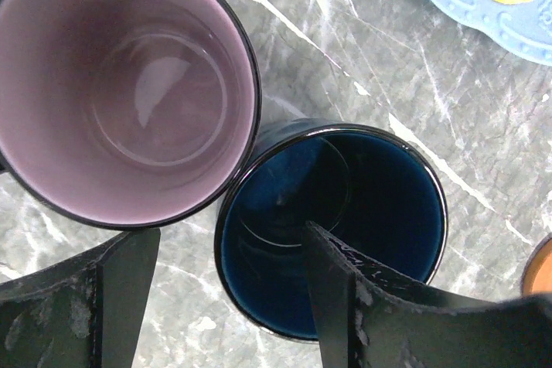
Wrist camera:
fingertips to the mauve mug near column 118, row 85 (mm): 100
